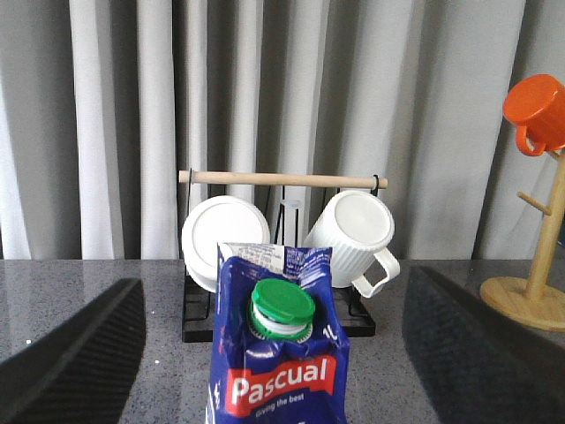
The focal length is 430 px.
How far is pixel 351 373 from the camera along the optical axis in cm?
44.6

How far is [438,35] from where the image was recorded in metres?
0.635

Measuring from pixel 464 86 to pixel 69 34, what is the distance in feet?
1.846

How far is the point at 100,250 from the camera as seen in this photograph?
64.1 centimetres

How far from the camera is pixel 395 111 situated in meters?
0.631

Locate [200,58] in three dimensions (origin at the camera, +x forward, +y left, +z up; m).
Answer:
(0.563, 0.107, 0.173)

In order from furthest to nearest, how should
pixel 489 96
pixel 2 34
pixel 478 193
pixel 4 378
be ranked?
pixel 478 193 > pixel 489 96 > pixel 2 34 > pixel 4 378

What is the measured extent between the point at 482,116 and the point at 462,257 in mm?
239

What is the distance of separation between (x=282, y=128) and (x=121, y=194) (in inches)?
9.98

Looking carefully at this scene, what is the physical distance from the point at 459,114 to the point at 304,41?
26.4 cm

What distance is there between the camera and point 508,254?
29.67 inches

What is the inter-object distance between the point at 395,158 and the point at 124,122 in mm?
413

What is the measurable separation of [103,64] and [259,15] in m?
0.211

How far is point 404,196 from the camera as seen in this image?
0.727m

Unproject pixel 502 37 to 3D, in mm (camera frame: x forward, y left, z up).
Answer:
(631, -318, 224)

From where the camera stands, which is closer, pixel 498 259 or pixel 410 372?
pixel 410 372

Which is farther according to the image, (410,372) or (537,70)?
(537,70)

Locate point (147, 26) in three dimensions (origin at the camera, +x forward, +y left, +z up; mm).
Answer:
(547, 170, 208)

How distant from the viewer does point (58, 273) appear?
1.957 ft

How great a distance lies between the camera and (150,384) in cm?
41.0

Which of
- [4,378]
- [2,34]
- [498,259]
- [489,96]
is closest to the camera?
[4,378]

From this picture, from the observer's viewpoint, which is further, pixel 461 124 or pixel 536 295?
pixel 461 124

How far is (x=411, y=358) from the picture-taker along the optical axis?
10.4 cm
